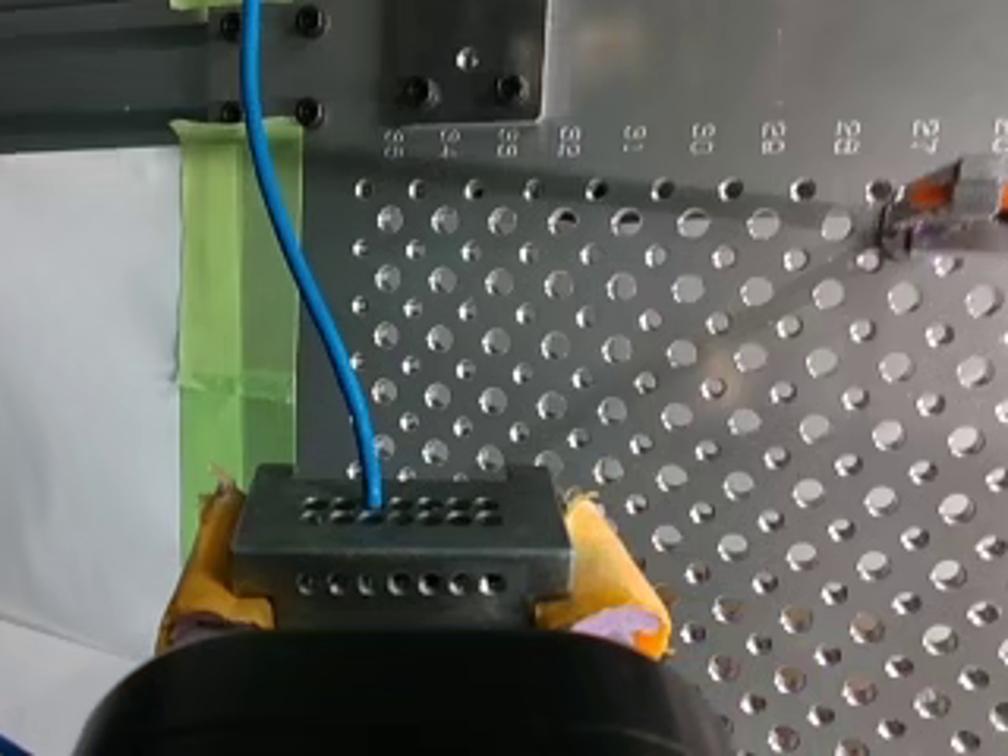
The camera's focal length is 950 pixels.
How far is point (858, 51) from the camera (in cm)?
27.1
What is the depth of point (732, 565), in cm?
30.3
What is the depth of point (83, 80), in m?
0.38
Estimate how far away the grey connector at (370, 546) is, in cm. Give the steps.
Actual span ≈ 4.0 cm
Endpoints: (234, 545), (568, 549)
Apparent span = √((568 − 234)² + (549 − 545)²) = 334 px
Distance = focal length × actual span ÷ apparent span = 950 × 4.0 ÷ 334 = 11.4 cm
